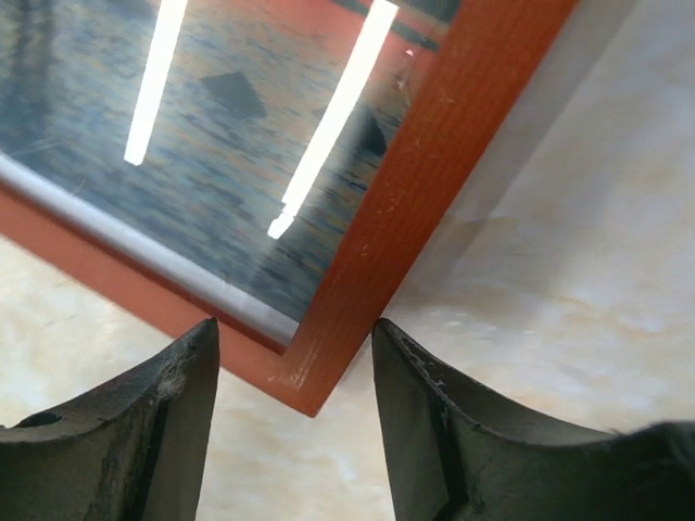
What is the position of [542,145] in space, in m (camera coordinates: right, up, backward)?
(0.051, 0.030, -0.128)

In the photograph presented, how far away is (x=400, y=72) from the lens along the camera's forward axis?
12.8cm

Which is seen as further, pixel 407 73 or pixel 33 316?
pixel 33 316

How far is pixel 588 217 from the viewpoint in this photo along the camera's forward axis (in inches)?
5.25

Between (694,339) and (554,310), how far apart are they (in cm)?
3.7

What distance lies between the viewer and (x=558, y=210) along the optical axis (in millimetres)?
134

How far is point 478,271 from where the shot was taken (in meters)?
0.148

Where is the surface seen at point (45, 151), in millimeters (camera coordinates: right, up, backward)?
(-116, 42, -170)

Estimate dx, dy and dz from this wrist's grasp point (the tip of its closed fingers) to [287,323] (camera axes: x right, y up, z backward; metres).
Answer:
(-0.006, -0.002, -0.027)

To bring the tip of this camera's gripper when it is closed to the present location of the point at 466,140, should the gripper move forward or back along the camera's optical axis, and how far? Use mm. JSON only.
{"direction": "back", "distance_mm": 21}

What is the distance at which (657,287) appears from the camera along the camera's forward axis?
0.449 ft

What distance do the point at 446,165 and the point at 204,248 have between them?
91 millimetres

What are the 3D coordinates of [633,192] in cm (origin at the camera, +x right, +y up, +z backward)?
(7.4, 1.8, -12.8)

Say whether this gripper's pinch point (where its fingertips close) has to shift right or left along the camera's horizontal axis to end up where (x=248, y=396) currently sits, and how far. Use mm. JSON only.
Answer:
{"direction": "left", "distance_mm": 27}

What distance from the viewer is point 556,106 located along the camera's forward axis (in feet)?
0.404

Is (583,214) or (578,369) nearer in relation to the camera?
(583,214)

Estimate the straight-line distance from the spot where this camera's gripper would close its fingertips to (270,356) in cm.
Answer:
3.4

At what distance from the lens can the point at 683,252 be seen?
13.1cm

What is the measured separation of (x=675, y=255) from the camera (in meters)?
0.132

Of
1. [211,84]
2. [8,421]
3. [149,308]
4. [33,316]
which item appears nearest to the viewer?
[211,84]

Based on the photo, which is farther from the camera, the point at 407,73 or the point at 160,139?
the point at 160,139

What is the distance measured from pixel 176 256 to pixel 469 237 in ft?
0.350

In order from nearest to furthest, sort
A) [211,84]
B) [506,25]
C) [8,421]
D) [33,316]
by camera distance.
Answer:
[506,25]
[211,84]
[33,316]
[8,421]

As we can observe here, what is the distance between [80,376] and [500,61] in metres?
0.232

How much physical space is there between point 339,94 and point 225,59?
37mm

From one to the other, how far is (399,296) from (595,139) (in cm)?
7.2

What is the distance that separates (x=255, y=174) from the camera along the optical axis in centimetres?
15.3
